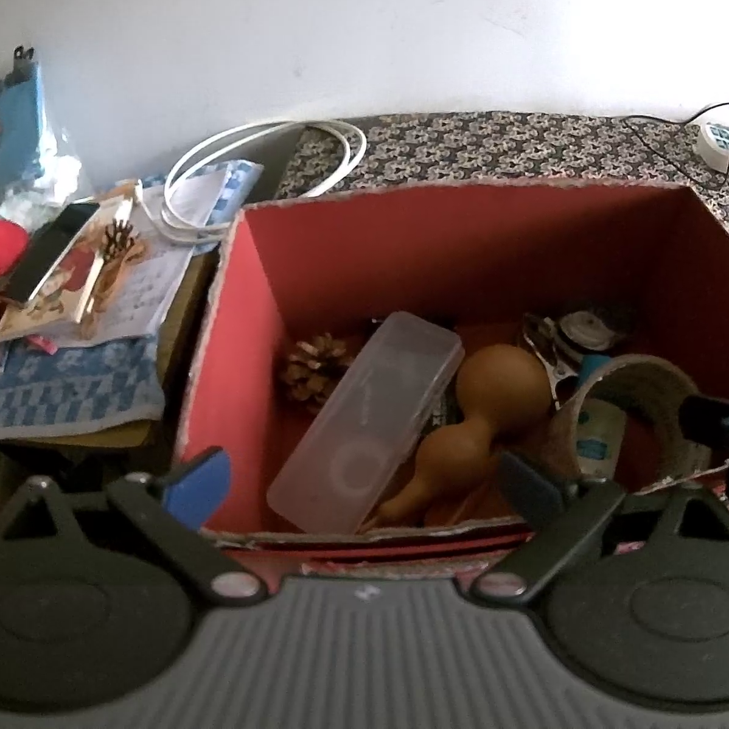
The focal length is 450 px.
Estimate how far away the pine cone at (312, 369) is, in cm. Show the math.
Actual size ≈ 4.6 cm
Endpoints: (292, 400), (333, 338)
Size in pixels = √((333 − 292)² + (400 − 338)²) = 74 px
Distance = focal length × actual size / size in pixels = 450 × 4.6 / 74 = 28.0 cm
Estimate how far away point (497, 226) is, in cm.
25.8
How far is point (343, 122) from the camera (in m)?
0.54
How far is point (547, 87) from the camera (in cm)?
52.0
